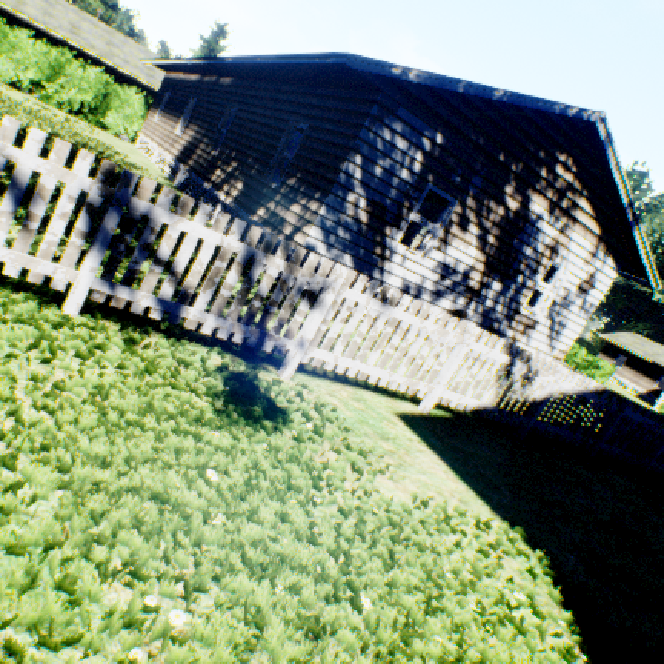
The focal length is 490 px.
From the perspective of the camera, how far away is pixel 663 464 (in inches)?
482

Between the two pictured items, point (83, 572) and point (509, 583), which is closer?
point (83, 572)

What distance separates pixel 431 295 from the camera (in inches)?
473

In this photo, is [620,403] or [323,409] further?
[620,403]

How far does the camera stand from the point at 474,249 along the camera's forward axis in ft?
39.4

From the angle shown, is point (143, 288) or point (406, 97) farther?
point (406, 97)

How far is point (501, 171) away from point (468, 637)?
10.2 meters

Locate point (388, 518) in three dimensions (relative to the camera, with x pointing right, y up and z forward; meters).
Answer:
(0.42, -1.43, 4.07)

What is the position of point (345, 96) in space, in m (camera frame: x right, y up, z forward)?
(0.26, 4.94, 9.87)

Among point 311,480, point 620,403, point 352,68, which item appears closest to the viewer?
point 311,480

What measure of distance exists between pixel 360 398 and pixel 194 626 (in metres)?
4.31

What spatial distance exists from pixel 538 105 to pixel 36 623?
11.5 m

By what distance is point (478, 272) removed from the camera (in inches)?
490

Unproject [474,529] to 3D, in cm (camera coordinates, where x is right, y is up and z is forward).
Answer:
(120, -168, 459)

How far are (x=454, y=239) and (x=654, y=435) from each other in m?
5.90

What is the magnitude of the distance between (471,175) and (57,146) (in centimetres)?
920

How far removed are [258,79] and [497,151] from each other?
23.3 ft

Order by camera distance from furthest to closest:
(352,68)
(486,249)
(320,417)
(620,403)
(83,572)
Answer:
(486,249) → (620,403) → (352,68) → (320,417) → (83,572)

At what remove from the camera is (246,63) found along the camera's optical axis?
11.5m

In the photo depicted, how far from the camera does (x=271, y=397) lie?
193 inches

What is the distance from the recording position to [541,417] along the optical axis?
353 inches

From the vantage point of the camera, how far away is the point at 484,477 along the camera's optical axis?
611cm

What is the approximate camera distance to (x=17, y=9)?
2244 centimetres
